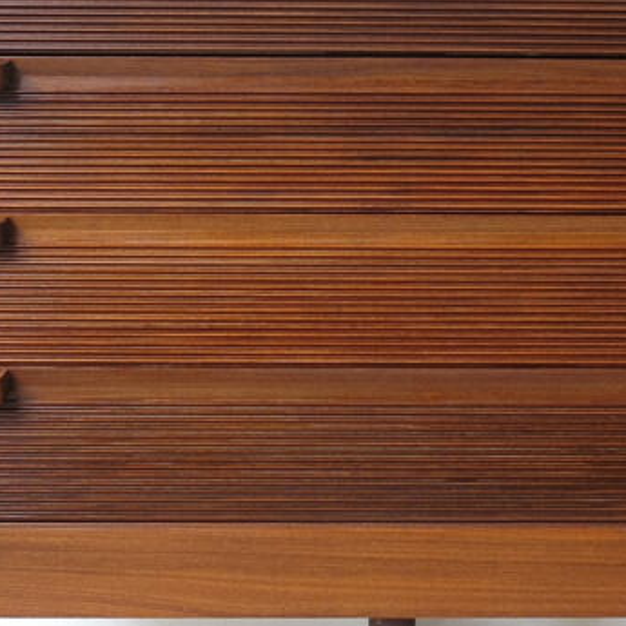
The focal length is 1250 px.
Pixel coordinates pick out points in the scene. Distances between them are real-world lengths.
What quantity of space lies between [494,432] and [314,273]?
210 mm

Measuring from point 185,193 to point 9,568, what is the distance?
360mm

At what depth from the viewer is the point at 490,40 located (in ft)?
3.55

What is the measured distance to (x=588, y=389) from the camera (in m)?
1.08

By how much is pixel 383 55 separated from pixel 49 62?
29 centimetres

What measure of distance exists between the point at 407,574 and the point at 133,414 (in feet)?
0.91

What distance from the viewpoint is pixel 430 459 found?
1091mm

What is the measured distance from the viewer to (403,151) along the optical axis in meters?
1.08

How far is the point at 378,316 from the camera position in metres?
1.09

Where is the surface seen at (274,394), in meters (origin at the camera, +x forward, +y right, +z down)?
(1.10, -0.03, 0.07)

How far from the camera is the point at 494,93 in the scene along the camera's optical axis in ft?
3.54

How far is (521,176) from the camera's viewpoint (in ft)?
3.54

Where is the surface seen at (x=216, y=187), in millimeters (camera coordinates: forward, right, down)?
(1096, -82, -108)

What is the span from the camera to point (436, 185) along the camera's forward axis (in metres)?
1.08

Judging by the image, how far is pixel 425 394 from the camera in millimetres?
1086

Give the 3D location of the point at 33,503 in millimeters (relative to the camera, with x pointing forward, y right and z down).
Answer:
(1113, -244, 167)

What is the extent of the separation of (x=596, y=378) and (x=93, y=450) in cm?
44

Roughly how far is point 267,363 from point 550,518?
0.28 meters
